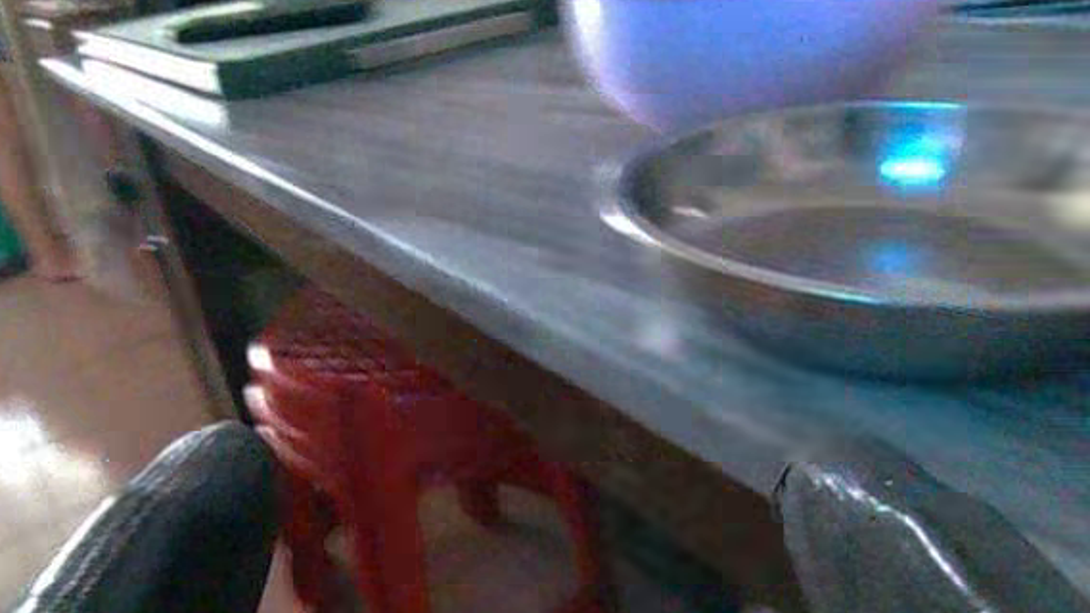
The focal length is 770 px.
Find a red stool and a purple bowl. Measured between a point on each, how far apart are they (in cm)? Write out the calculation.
Red stool: at (412, 527), depth ≈ 68.9 cm
Purple bowl: at (726, 37), depth ≈ 24.4 cm
Offset across the image ≈ 25.6 cm
Depth offset = 68.9 - 24.4 = 44.5 cm
Total distance = √(offset across the image² + depth offset²) = √(25.6² + 44.5²) = 51.3 cm
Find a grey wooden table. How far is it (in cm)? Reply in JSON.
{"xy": [497, 242], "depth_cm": 24.7}
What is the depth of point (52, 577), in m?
0.065
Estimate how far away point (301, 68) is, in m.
0.513
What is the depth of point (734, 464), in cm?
16.1
